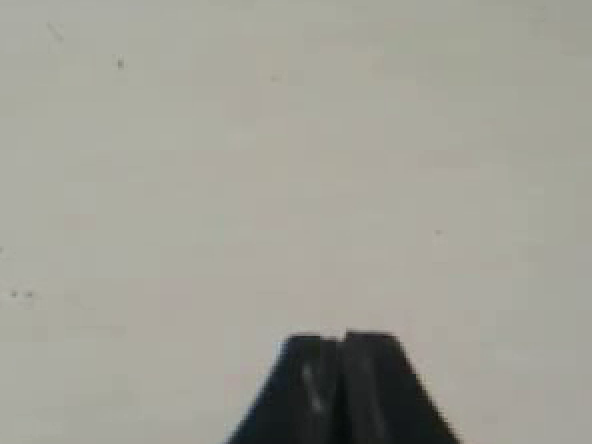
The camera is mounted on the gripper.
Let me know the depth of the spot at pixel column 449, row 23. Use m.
Close to 0.538 m.
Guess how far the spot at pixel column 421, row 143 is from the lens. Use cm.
45.2 cm, roughly.
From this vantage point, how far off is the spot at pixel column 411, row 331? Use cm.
Around 36.3 cm.
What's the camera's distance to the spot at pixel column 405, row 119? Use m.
I'd say 0.467 m.
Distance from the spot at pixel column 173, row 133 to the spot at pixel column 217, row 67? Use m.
Roughly 0.062 m in a straight line.
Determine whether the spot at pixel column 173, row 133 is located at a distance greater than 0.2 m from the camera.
Yes
